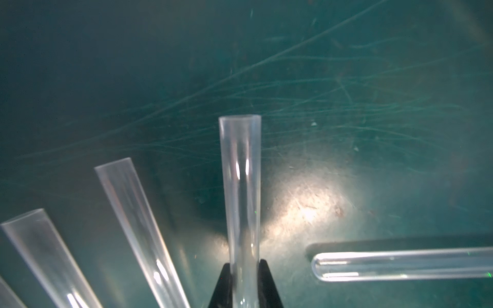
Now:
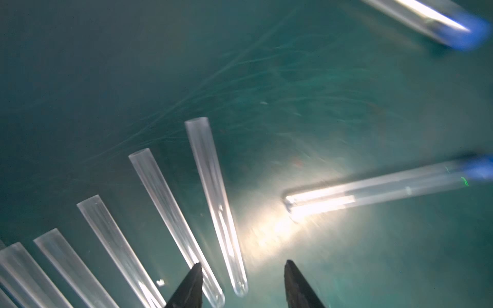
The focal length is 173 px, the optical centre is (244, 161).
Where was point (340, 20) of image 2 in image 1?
[451, 27]
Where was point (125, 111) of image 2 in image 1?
[100, 93]
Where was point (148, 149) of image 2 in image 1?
[129, 159]
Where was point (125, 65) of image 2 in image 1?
[108, 19]
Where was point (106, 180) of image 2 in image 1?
[57, 190]
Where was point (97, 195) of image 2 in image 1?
[41, 210]
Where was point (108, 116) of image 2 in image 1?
[71, 97]
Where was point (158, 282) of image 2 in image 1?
out of view
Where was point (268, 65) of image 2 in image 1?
[332, 70]
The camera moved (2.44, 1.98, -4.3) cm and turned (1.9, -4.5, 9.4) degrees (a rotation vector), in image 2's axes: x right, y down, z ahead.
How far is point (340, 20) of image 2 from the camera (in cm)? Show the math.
Same point in image 1: (451, 27)
Lens distortion: small, but non-square pixels can throw off triangulation
Depth ≈ 11.6 cm
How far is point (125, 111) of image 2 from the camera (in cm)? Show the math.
Same point in image 1: (100, 93)
Lens distortion: small
Corrected for the turn = (100, 93) rotated by (-1.9, 4.5, -9.4) degrees = (115, 125)
Parallax in y = 125 − 111 = 14 px
Pixels from centre = 125 − 161 = -36 px
Depth = (focal length × move down − pixels from centre × move ahead) ÷ parallax = (173 × 1.98 − (-36) × (-4.3)) ÷ 14 = (342.54 − 154.8) ÷ 14 = 187.74 ÷ 14 = 13.4 cm
